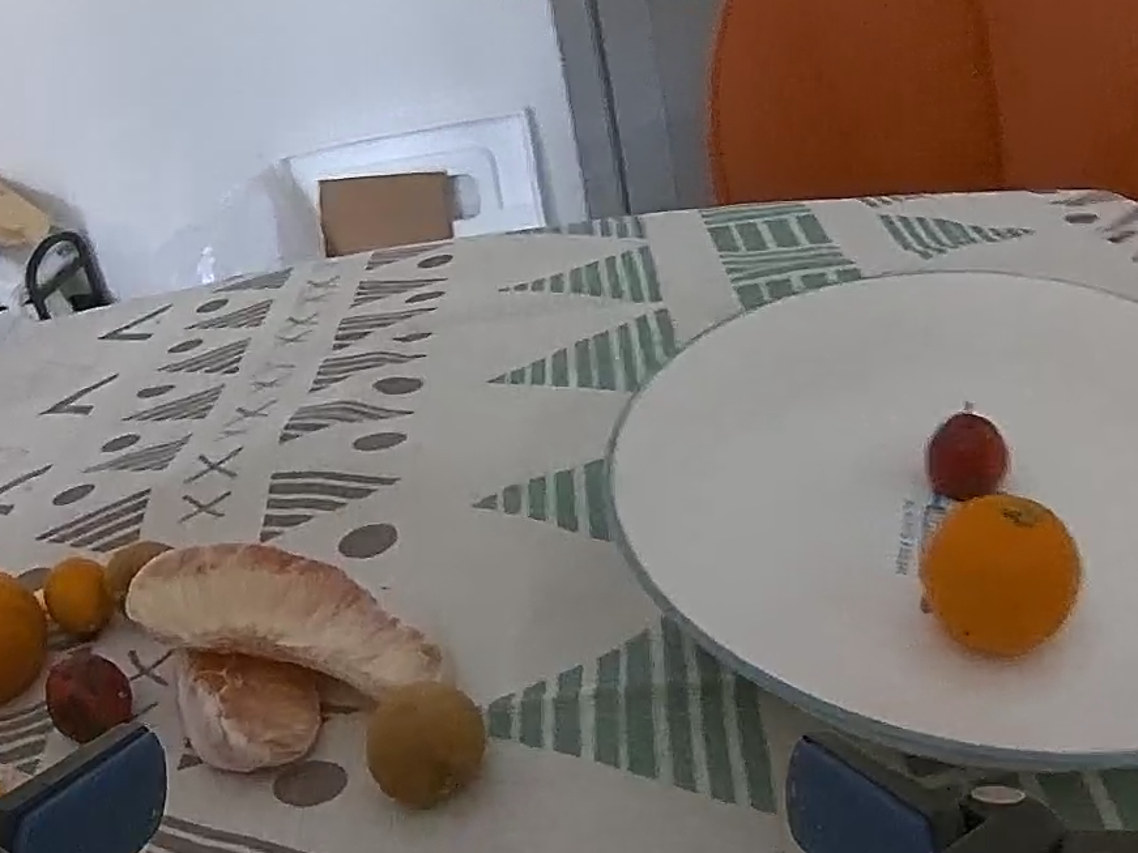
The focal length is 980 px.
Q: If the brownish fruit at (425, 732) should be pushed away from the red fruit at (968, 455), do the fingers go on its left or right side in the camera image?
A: right
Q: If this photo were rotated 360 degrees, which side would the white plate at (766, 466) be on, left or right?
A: right
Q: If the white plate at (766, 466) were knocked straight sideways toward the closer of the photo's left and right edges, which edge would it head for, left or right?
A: right
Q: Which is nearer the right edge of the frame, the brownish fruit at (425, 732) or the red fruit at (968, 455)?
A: the red fruit
